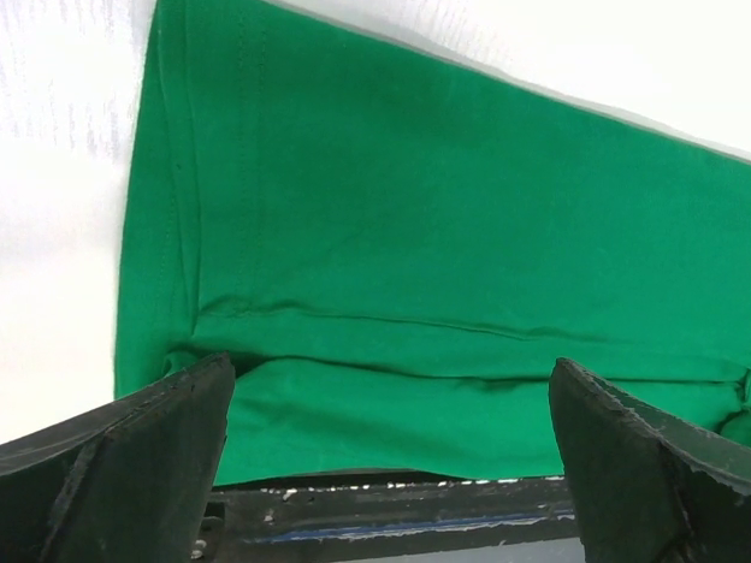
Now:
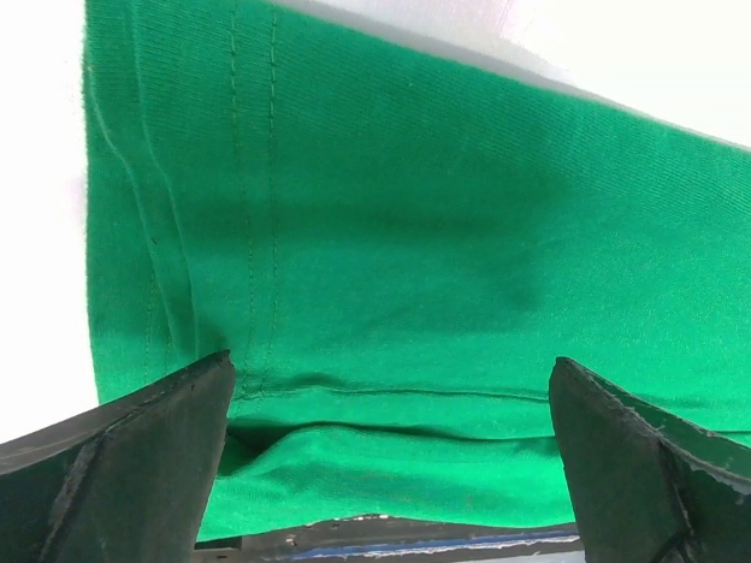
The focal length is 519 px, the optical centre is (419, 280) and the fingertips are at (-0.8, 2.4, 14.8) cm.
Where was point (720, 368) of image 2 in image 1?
[610, 304]
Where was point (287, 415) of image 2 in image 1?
[266, 346]
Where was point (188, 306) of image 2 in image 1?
[197, 227]
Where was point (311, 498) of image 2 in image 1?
[286, 431]
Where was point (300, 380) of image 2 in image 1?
[277, 305]
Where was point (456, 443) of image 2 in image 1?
[406, 378]
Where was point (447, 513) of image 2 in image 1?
[404, 456]
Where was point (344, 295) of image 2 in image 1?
[310, 219]
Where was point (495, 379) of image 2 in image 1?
[431, 308]
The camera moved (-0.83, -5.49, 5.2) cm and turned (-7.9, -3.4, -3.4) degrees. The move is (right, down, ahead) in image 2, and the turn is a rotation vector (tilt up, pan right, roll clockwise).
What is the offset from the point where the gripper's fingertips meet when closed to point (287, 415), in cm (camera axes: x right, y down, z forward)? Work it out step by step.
Same point in image 1: (266, 346)
Lens distortion: small
With the camera's turn undone = (266, 346) rotated by (7.9, 3.4, 3.4) degrees = (298, 266)
Disparity in y = 266 - 415 = -149 px
Pixels from centre = 266 - 280 = -14 px
Depth = (focal length * move down - pixels from centre * move ahead) / disparity = (519 * (-5.49) - (-14) * 5.2) / (-149) = (-2849.31 - (-72.8)) / (-149) = -2776.51 / (-149) = 18.6 cm
Right of the camera = (x - centre x) * depth / focal length = (287 - 419) * 18.6 / 519 = -4.7 cm
Down from the camera = (y - centre y) * depth / focal length = (415 - 280) * 18.6 / 519 = 4.8 cm
Offset = (right, down, depth) - fingertips = (-4.7, 4.8, 18.6) - (-0.8, 2.4, 14.8) = (-3.9, 2.4, 3.8) cm
Would closing now pinch that exact spot? no
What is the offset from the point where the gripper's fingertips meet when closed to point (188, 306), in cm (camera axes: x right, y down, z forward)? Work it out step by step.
Same point in image 1: (197, 227)
Lens distortion: small
With the camera's turn undone = (197, 227) rotated by (7.9, 3.4, 3.4) degrees = (233, 143)
Disparity in y = 143 - 306 = -163 px
Pixels from centre = 143 - 280 = -137 px
Depth = (focal length * move down - pixels from centre * move ahead) / disparity = (519 * (-5.49) - (-137) * 5.2) / (-163) = (-2849.31 - (-712.4)) / (-163) = -2136.91 / (-163) = 13.1 cm
Right of the camera = (x - centre x) * depth / focal length = (188 - 419) * 13.1 / 519 = -5.8 cm
Down from the camera = (y - centre y) * depth / focal length = (306 - 280) * 13.1 / 519 = 0.7 cm
Offset = (right, down, depth) - fingertips = (-5.8, 0.7, 13.1) - (-0.8, 2.4, 14.8) = (-5.0, -1.7, -1.7) cm
Would closing now pinch that exact spot? no
